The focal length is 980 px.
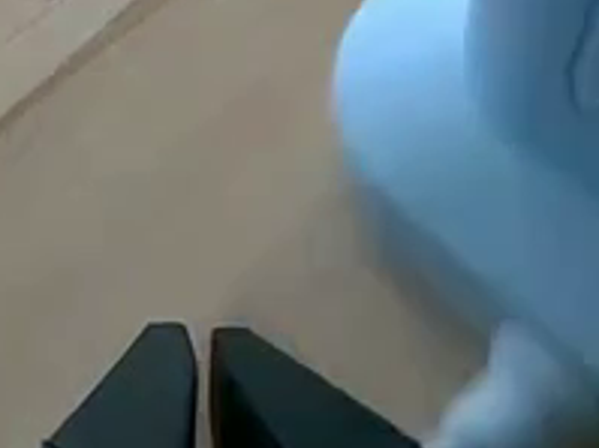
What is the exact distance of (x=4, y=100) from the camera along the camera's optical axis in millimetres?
146

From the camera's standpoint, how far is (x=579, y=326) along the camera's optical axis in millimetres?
110

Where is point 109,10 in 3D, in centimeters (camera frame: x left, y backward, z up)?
(3.0, -15.0, 3.4)

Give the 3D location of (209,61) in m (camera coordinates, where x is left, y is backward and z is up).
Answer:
(0.014, -0.145, 0.024)

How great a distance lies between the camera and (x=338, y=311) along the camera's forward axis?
13.0 cm

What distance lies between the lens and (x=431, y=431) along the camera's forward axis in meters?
0.120

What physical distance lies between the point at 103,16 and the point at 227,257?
0.149ft

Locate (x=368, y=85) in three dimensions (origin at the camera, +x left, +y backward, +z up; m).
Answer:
(-0.008, -0.125, 0.017)

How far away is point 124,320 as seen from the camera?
0.433ft

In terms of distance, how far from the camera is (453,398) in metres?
0.125

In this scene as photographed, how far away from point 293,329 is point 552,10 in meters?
0.054

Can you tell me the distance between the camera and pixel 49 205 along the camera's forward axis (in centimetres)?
13.9

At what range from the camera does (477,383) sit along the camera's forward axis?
0.119m

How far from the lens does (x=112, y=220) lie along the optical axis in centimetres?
13.7
